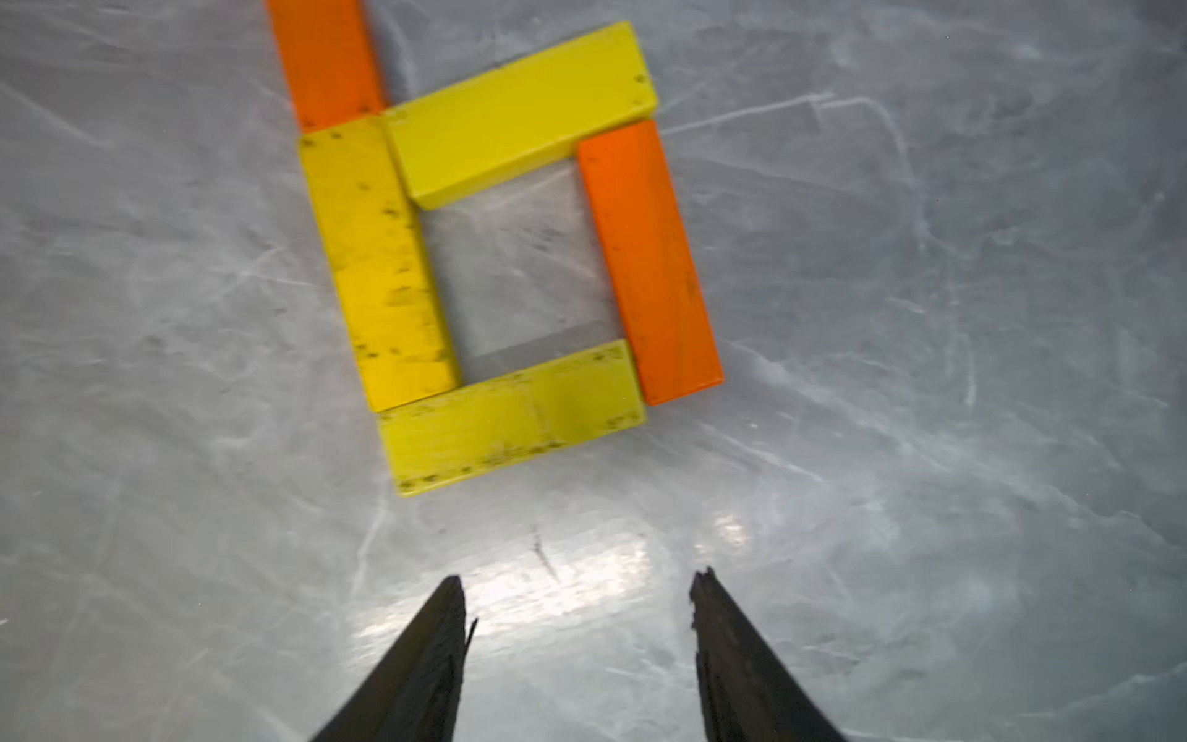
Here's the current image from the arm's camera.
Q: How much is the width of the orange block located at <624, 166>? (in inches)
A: 1.1
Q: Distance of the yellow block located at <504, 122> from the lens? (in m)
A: 0.142
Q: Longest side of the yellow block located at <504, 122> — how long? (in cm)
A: 8.9
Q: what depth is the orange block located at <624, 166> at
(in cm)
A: 14.4
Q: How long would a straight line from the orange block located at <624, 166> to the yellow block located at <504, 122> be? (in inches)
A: 1.7
